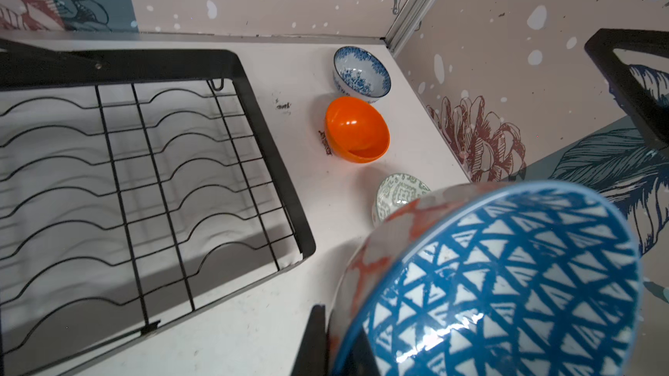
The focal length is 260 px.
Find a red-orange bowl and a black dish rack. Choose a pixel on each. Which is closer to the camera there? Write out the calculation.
Red-orange bowl: pixel (358, 134), depth ≈ 44.8 cm
Black dish rack: pixel (133, 210), depth ≈ 28.9 cm
Depths: 28.9 < 44.8
Closer to the camera: black dish rack
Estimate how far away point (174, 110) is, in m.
0.351
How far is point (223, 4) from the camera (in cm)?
45.8
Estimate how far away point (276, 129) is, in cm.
42.0
